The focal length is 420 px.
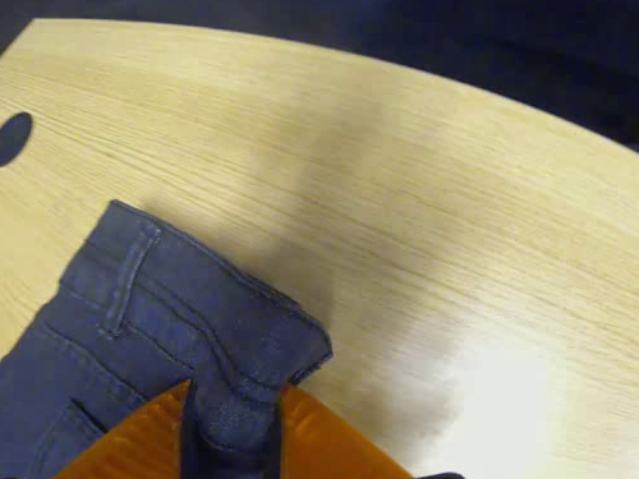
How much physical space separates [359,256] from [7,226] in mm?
232

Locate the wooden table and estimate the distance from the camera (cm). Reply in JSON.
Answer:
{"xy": [423, 182], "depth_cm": 19.2}

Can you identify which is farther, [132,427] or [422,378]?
[422,378]

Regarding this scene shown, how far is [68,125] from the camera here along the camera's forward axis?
9.77 inches

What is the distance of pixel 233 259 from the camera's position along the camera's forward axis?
7.59 inches

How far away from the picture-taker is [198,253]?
18.2 centimetres

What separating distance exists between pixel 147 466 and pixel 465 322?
0.14m

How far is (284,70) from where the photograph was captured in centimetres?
23.1

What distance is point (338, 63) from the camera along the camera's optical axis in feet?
0.74

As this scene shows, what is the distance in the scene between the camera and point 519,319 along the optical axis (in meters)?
0.16

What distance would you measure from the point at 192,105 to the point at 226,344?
0.543 feet

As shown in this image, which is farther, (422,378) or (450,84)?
(450,84)

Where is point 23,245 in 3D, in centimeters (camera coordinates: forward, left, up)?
(21.4, 18.6, -0.7)

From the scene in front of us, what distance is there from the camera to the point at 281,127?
0.708 feet

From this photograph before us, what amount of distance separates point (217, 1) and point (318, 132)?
1.431 ft

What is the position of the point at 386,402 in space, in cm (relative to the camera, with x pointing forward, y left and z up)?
(16.0, -3.1, -7.6)

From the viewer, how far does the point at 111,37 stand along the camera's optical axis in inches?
11.10
